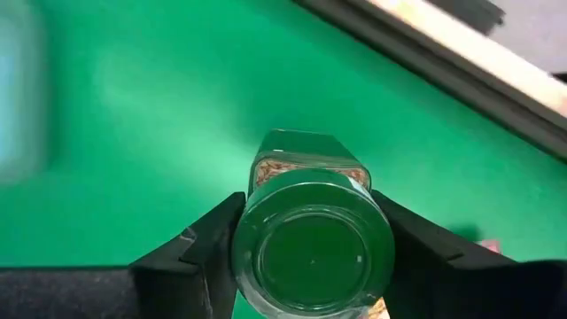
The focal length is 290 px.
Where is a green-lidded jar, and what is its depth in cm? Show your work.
Pixel: (312, 241)
Edge pixels: (237, 224), (389, 224)
Apparent span = 389 − 237 = 152 px
Real span ≈ 3.9 cm
Distance from the camera = focal length × real span / apparent span = 290 × 3.9 / 152 = 7.4 cm
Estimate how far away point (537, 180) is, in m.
0.208
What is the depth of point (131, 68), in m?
0.225
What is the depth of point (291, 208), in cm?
7.2
